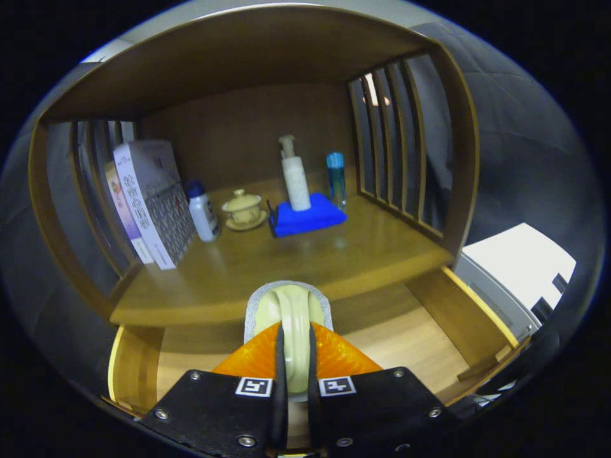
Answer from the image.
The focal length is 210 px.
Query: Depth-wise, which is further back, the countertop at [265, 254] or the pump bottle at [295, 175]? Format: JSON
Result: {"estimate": "pump bottle"}
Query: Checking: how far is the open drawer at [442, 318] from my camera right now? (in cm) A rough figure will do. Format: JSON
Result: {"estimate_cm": 25}
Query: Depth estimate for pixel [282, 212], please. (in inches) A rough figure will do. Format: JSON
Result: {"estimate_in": 17}
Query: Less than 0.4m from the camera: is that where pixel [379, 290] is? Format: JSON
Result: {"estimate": true}
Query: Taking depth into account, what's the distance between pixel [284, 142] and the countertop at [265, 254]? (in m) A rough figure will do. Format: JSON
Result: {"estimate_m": 0.25}
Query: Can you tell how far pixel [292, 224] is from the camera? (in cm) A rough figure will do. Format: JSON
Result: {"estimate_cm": 37}
